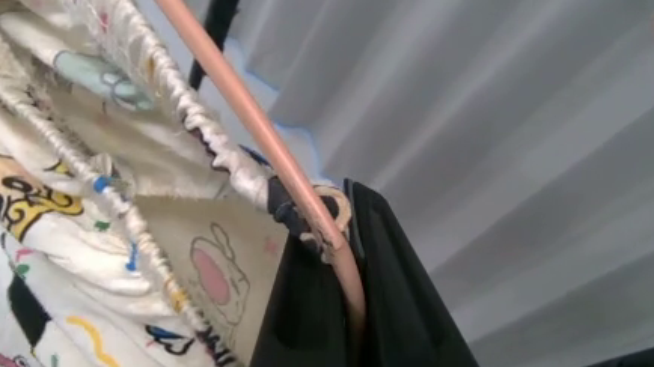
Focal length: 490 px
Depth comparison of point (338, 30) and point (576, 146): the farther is point (338, 30).
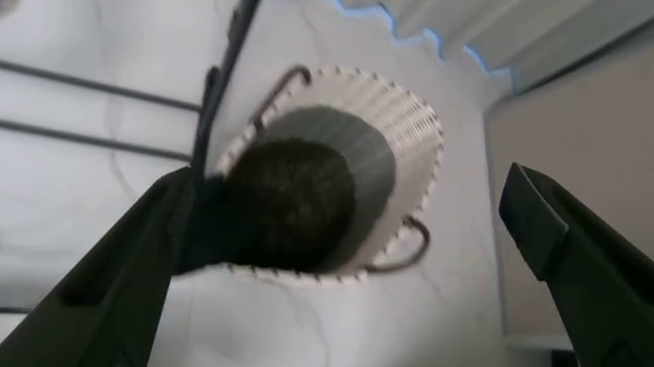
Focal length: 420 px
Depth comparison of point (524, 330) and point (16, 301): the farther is point (524, 330).
